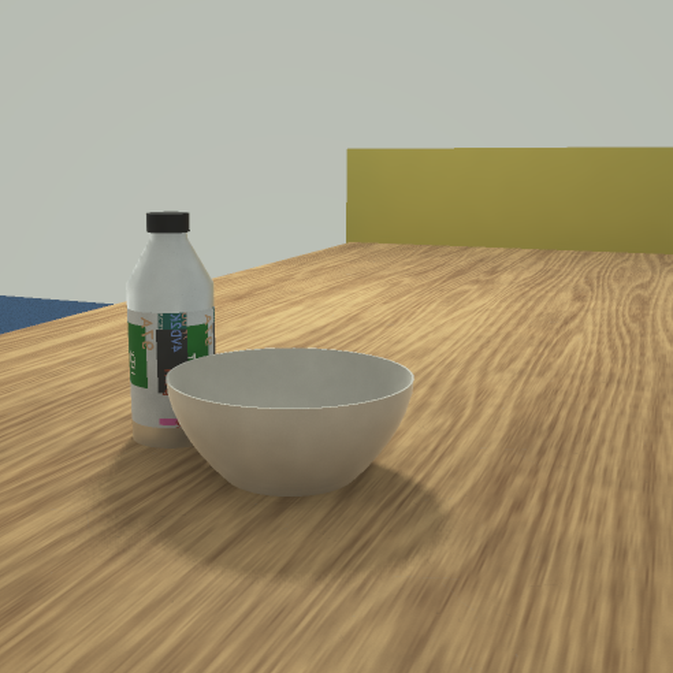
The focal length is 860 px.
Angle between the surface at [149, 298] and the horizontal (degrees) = 90
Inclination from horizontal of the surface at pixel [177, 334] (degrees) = 90
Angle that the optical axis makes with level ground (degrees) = 12
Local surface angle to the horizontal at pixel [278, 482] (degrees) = 51
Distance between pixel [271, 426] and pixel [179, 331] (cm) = 14.3
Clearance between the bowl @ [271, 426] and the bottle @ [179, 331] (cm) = 0.6
